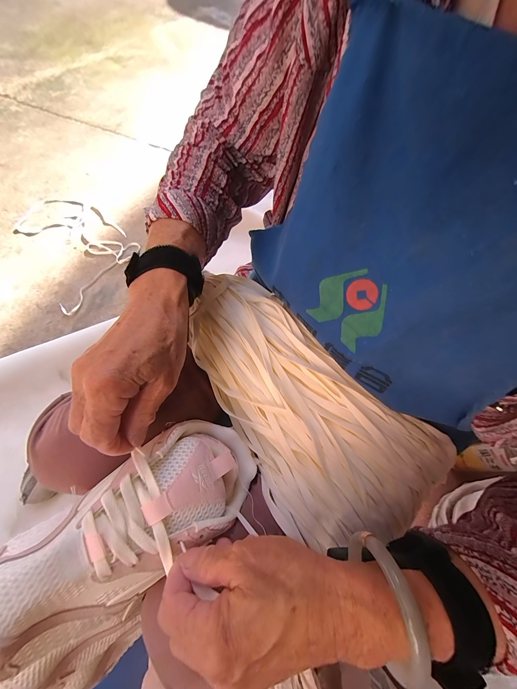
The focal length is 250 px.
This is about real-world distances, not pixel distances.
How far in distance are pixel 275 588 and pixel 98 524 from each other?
0.427 ft

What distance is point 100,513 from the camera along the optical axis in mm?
178

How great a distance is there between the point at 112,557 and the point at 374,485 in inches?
8.66

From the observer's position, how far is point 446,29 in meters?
0.110

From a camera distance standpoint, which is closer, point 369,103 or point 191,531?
point 369,103

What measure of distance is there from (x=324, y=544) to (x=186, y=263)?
27.3 centimetres

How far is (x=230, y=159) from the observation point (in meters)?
0.254

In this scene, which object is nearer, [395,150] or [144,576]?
[395,150]

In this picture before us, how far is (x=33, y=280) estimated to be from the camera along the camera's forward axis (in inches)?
32.94

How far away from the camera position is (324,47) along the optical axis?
170mm

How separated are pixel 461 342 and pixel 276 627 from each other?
203mm

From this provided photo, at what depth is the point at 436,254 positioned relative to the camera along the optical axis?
0.540 ft

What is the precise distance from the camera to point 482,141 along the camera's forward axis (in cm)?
12.4

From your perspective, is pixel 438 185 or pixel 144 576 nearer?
pixel 438 185

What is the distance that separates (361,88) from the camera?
0.502ft

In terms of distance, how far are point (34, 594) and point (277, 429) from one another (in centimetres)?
20.0

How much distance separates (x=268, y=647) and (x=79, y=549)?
133 millimetres

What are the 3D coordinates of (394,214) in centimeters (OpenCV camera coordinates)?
(9.0, -8.5, 17.2)

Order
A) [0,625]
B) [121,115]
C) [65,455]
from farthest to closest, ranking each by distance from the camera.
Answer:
[121,115]
[65,455]
[0,625]

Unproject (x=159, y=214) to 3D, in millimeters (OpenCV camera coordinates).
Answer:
(-85, -111, 223)

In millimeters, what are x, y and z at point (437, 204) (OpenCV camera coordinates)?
(105, -81, 152)

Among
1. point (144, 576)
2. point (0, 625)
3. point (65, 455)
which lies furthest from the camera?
point (65, 455)

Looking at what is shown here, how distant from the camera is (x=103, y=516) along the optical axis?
17.7 centimetres
